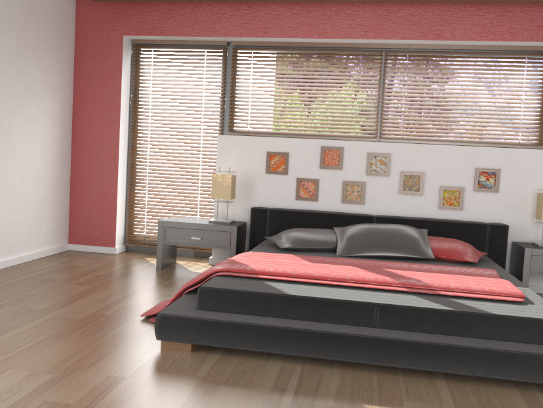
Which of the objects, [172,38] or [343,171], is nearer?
[343,171]

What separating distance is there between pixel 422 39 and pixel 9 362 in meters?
4.11

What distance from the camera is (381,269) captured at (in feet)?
11.8

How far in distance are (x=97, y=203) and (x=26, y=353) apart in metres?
3.02

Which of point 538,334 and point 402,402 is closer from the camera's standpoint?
point 402,402

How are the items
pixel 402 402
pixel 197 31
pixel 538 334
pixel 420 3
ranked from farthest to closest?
1. pixel 197 31
2. pixel 420 3
3. pixel 538 334
4. pixel 402 402

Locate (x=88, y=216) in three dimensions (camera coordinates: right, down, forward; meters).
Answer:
(-1.80, 0.12, 5.68)

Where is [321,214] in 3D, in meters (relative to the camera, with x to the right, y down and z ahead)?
(0.43, 0.09, 5.02)

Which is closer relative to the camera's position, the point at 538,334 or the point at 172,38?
the point at 538,334

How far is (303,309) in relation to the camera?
2.95 m

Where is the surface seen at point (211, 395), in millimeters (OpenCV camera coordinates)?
(-250, 793, 2418)

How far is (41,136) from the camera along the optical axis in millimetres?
5133

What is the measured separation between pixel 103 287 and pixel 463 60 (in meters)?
3.62

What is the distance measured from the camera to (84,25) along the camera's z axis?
557cm

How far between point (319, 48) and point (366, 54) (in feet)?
1.45

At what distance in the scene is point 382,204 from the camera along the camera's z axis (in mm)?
5124

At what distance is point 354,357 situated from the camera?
2773 mm

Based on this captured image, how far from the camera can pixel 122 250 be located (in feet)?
19.0

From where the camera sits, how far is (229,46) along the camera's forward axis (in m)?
5.56

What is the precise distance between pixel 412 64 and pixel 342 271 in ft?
8.56

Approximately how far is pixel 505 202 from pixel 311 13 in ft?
7.73

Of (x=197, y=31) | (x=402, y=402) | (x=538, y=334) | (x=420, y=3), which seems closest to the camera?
(x=402, y=402)

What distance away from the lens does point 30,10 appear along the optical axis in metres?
4.84
